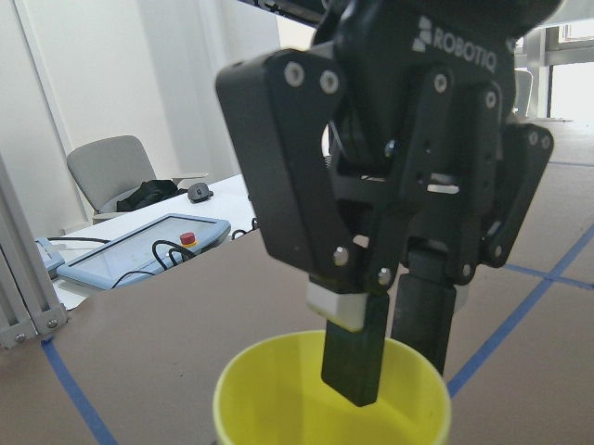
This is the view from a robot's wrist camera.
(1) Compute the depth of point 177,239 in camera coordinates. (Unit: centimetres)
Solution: The camera is 89.1 centimetres from point 177,239.
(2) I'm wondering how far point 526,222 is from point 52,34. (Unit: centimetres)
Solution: Straight line: 229.3 centimetres.
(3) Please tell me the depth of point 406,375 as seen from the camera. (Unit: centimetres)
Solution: 14.9 centimetres or so.
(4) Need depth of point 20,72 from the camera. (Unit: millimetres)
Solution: It's roughly 2006 millimetres from the lens.
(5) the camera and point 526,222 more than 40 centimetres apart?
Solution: Yes.
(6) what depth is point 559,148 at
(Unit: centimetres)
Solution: Maybe 84.7 centimetres.
